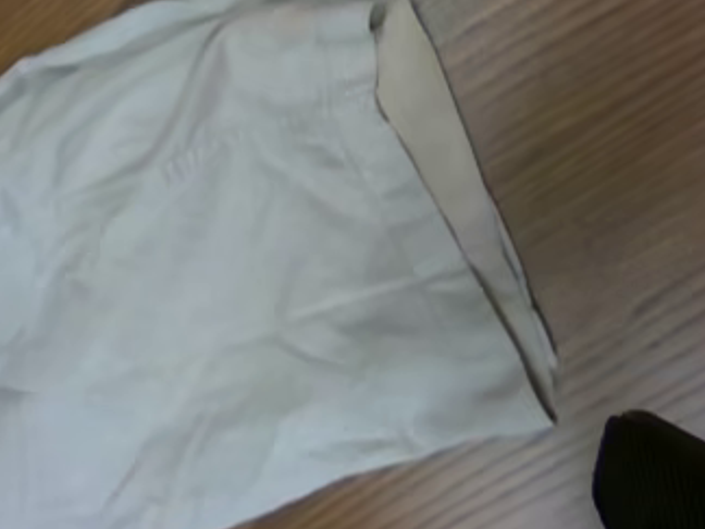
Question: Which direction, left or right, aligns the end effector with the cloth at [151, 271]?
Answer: Left, as far as I can tell.

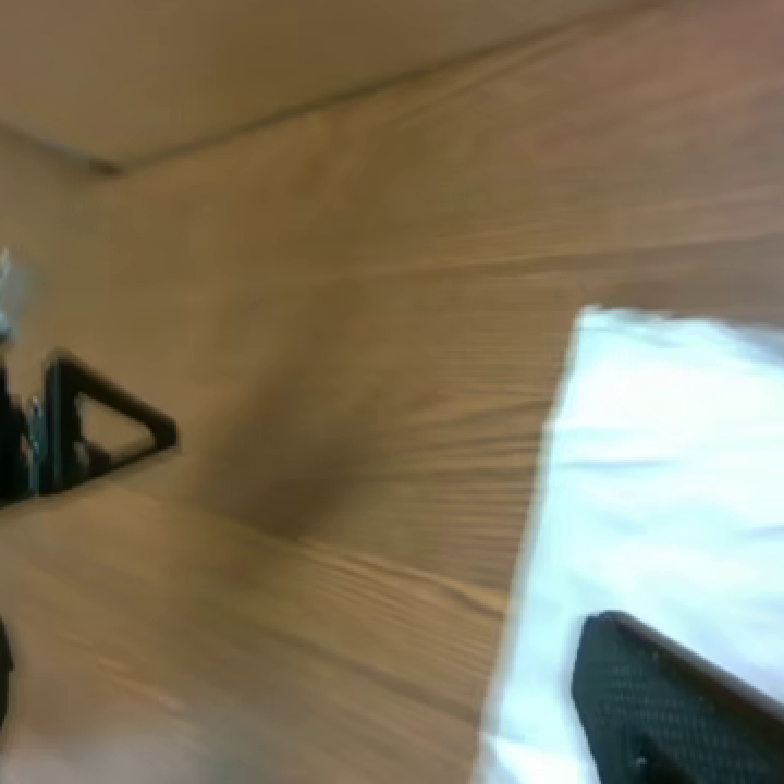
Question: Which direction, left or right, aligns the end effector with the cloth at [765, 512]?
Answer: Right, as far as I can tell.

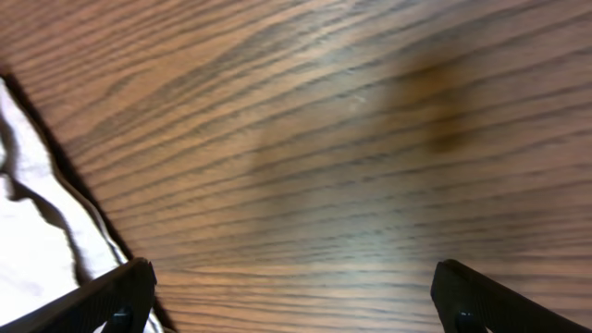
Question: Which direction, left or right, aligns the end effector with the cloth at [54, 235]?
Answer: Left, as far as I can tell.

